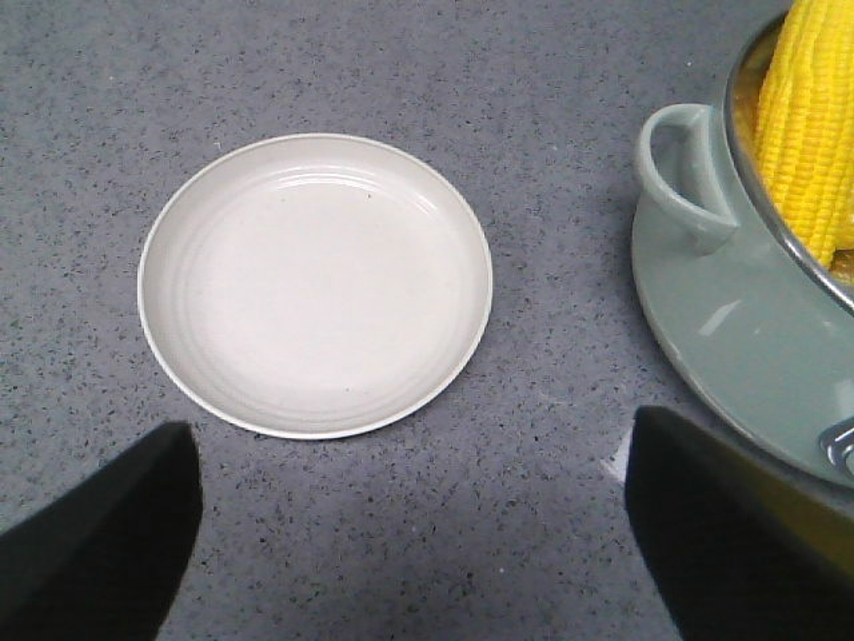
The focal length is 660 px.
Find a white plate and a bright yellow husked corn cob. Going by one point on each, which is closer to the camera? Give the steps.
White plate: pixel (315, 293), depth ~ 38.7 cm
Bright yellow husked corn cob: pixel (805, 114), depth ~ 30.5 cm
Depths: 30.5 < 38.7
Closer: bright yellow husked corn cob
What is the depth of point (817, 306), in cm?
27.1
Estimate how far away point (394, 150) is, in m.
0.416
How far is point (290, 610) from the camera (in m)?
0.313
